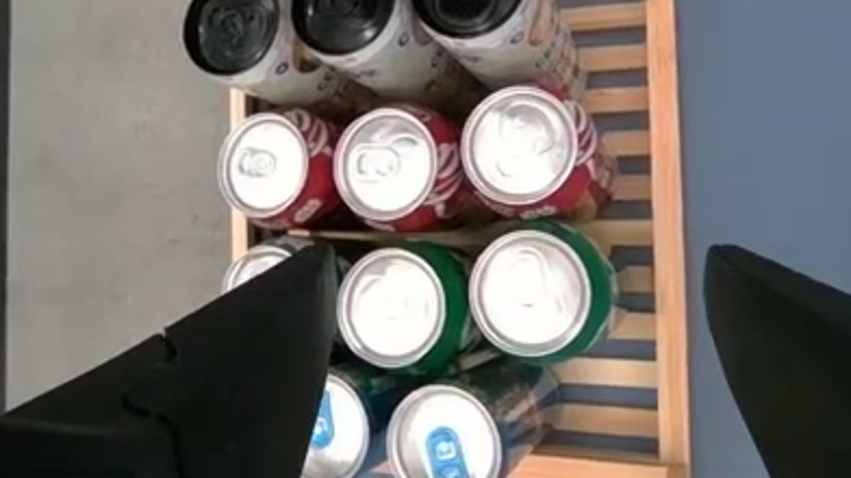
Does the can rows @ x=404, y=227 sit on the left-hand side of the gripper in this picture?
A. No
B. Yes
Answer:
B
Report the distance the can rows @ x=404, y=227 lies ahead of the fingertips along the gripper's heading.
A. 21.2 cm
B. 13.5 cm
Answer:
A
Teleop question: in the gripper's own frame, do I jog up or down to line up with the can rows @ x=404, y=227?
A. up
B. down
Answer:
B
